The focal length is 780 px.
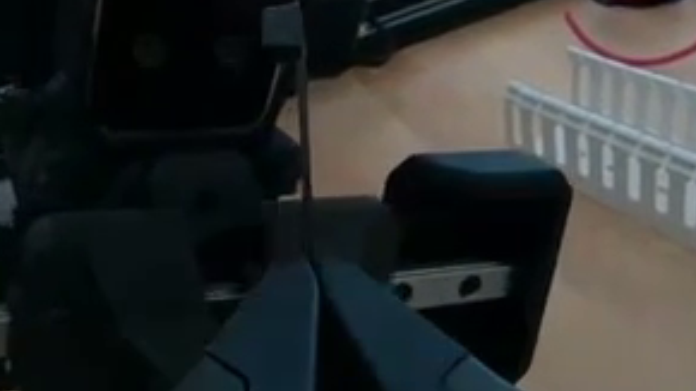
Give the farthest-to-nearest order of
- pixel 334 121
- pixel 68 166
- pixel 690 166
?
pixel 334 121, pixel 690 166, pixel 68 166

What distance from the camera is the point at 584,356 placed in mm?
336

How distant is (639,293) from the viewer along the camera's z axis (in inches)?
14.14

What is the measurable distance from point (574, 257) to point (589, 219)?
29 mm

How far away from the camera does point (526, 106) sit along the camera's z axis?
42.1 centimetres

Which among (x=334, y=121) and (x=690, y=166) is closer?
(x=690, y=166)

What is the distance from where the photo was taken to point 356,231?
163mm

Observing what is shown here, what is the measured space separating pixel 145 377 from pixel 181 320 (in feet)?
0.036

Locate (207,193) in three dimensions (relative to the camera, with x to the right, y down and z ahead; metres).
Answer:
(-0.030, -0.001, 0.165)

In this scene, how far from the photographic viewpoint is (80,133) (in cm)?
16.4

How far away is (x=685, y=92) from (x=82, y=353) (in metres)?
0.349

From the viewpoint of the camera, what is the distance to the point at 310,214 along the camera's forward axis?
0.166m

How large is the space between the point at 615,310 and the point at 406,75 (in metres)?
0.243

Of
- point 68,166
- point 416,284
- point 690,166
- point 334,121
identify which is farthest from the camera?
point 334,121

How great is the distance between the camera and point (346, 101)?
528 millimetres

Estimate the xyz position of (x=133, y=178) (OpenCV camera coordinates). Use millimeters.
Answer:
(-47, -4, 165)

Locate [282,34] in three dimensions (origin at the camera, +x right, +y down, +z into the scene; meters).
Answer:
(-0.015, -0.035, 0.169)

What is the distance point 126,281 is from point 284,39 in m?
0.066

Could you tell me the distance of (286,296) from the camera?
0.091 m

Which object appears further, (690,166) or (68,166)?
(690,166)

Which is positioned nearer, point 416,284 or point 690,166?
point 416,284

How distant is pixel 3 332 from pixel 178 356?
4.2cm

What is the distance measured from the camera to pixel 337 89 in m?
0.545
